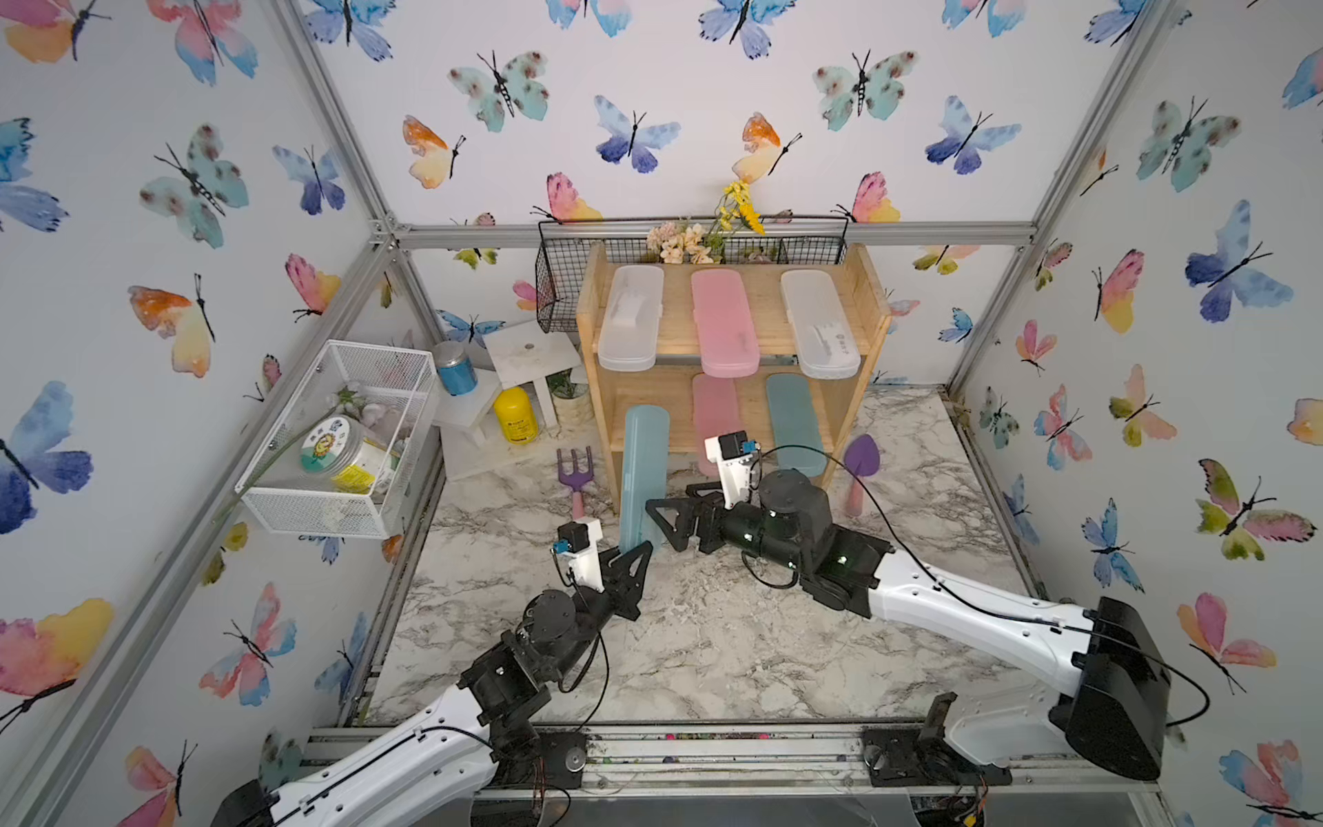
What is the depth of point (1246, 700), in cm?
61.3
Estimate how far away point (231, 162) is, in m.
0.67
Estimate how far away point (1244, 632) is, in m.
0.64
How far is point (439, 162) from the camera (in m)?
0.88
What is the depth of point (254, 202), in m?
0.69
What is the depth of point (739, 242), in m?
0.95
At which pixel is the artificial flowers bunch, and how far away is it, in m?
(681, 241), 0.829 m
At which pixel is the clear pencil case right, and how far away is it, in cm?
(824, 340), 67.1 cm
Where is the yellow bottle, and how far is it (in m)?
(519, 424), 1.060 m
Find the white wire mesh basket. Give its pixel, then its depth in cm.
(347, 459), 63.7 cm
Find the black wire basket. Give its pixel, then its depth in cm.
(561, 247), 95.4 cm
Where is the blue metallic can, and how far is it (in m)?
(455, 371), 0.974 m
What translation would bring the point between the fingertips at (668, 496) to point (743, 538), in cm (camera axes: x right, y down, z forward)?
9.3, 4.1, -8.8
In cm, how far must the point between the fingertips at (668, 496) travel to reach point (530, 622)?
24.1
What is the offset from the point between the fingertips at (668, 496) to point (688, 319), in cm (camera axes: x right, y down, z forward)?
2.8, -24.3, 0.0
